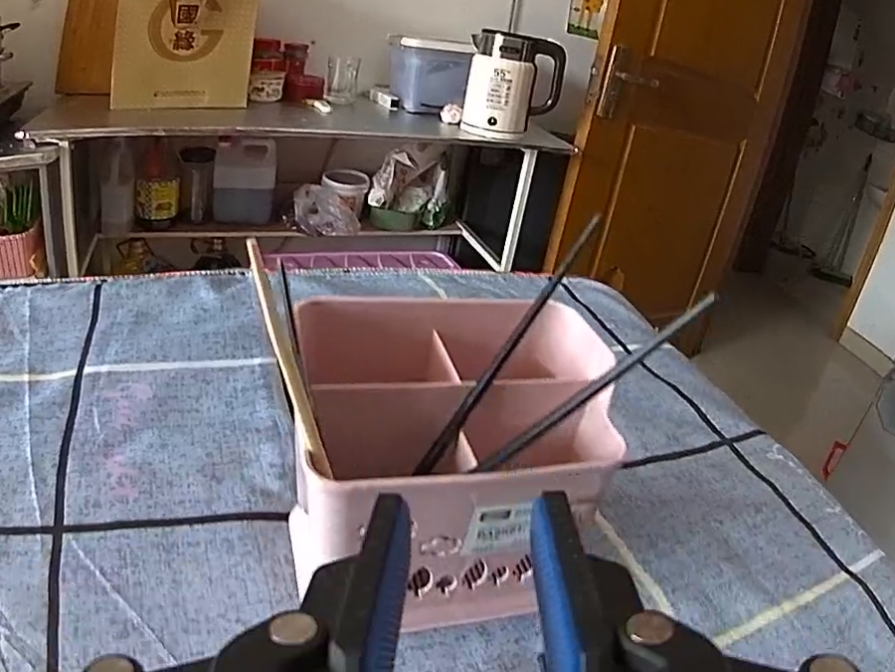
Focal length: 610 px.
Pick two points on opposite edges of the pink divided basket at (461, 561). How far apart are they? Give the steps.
Physical span ≈ 16.9 cm
Edges: (454, 622), (461, 300)
Span in the image = √((461 − 454)² + (622 − 300)²) = 322 px
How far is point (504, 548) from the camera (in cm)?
28.3
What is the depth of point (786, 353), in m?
2.419
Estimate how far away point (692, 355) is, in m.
2.159
